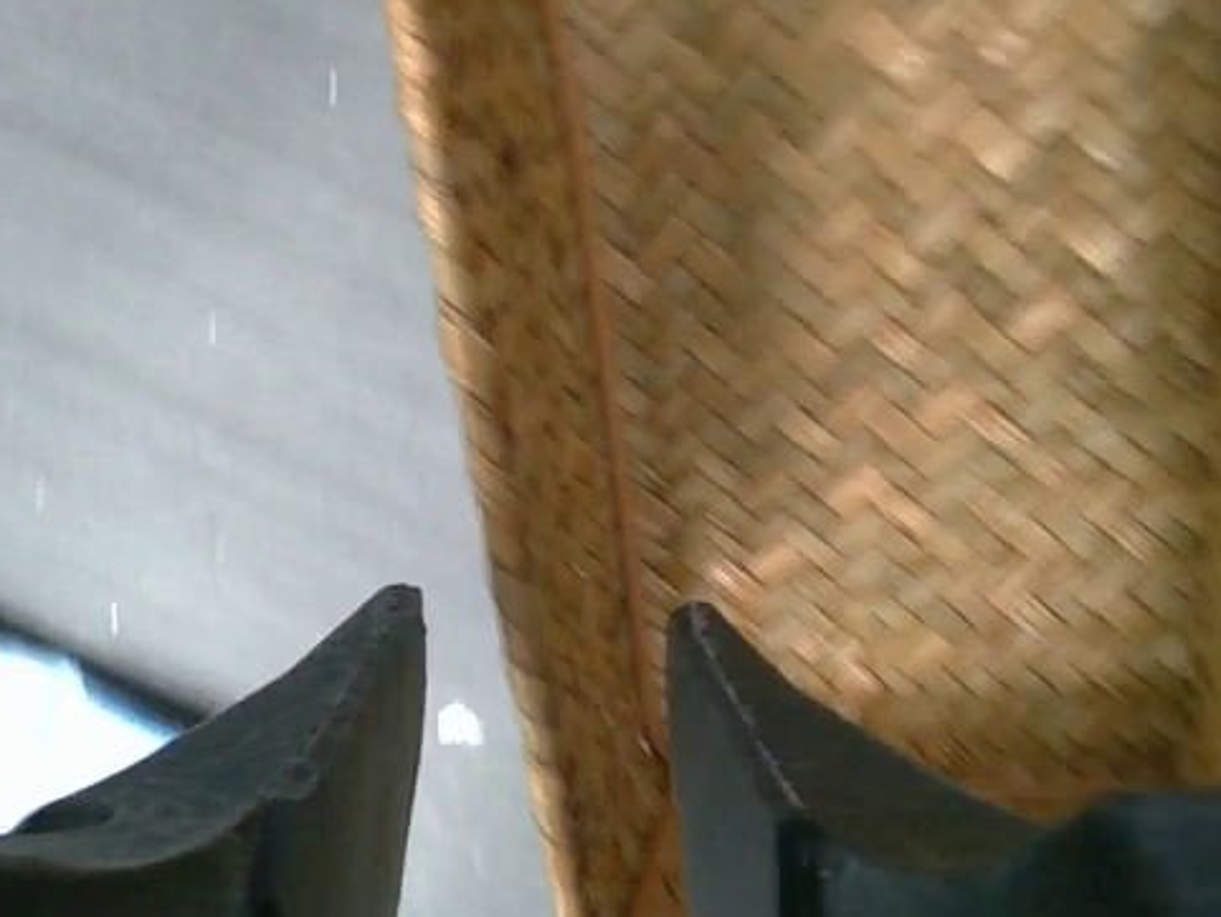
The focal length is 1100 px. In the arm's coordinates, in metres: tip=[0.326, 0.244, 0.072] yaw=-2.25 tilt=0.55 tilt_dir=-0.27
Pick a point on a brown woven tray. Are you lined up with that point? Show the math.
Brown woven tray: pixel (951, 196)
Where the gripper would land: (585, 534)
Error right in the image ≈ 0.051 m
Error up in the image ≈ 0.050 m
Image right, in the arm's axes = (cos(yaw), sin(yaw)) = (cos(-2.25), sin(-2.25)) = (-0.628, -0.778)
Image up, in the arm's axes = (-sin(yaw), cos(yaw)) = (0.778, -0.628)
Move = error right × image right + error up × image up = 0.051 × (-0.628, -0.778) + 0.050 × (0.778, -0.628) = (0.007, -0.071) m
Target = tip + move = (0.326, 0.244) + (0.007, -0.071) = (0.333, 0.173) m
Distance to move = √(0.007² + (-0.071)²) = 0.071 m
Lined up (within 0.02 m)? 0.071 ≥ 0.02, so no
